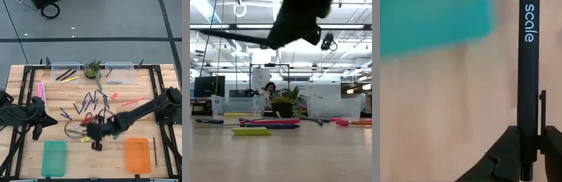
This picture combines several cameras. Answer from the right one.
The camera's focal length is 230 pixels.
depth of the spot at pixel x=404, y=56
28.6 centimetres.
Please compare the spot at pixel x=469, y=112 and the slim black pen at x=528, y=39 and say which is nearer to the camera.
The slim black pen at x=528, y=39.
Find the distance between the spot at pixel x=404, y=56 and the slim black pen at x=528, y=39.
21.4 centimetres.
What's the z-distance of the spot at pixel x=496, y=77 from the camera?
24.1 centimetres.
Is the spot at pixel x=466, y=160 less than 33 centimetres from the camera? Yes or no?
Yes.
I want to know how far the spot at pixel x=436, y=143 is from the camera.
23.8 centimetres.
depth of the spot at pixel x=557, y=7
24.4 centimetres.
